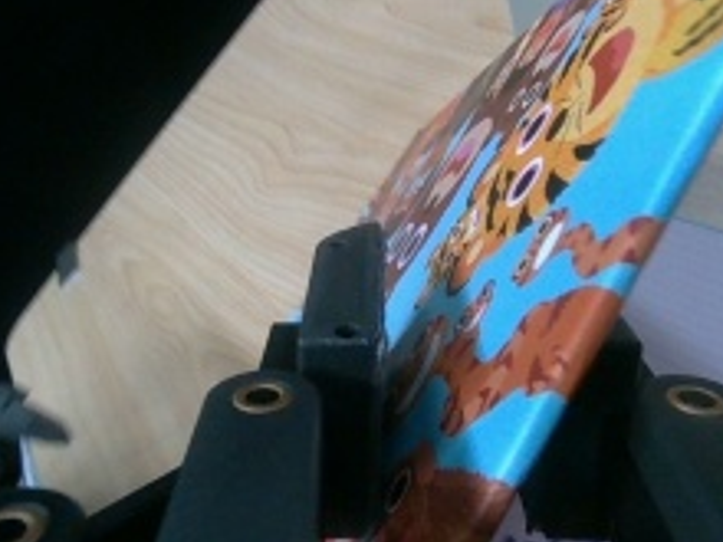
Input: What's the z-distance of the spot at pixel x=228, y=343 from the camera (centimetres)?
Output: 36 centimetres
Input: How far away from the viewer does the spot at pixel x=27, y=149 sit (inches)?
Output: 44 inches
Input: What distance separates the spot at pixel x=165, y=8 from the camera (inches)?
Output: 45 inches
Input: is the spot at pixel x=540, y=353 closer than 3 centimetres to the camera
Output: No
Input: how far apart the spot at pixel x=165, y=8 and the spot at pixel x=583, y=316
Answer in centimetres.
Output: 121 centimetres
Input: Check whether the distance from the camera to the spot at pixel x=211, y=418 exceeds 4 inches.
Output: No
